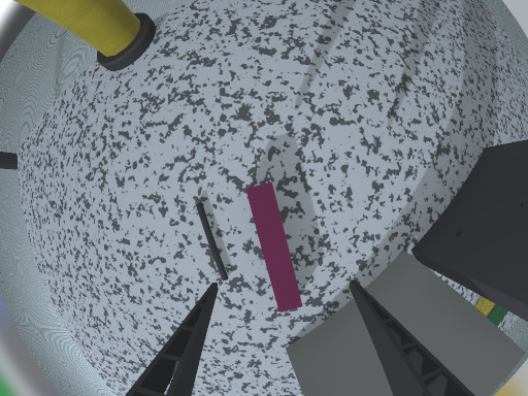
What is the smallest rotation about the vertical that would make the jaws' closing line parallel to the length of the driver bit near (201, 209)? 72°
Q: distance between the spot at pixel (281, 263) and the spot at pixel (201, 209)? 8.5 centimeters
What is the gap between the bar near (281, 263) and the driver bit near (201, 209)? 4.1 centimeters
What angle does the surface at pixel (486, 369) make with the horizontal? 66°
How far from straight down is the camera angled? 4°
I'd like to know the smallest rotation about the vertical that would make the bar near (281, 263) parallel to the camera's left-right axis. 75°
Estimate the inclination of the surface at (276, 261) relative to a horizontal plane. 0°
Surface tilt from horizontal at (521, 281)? 90°
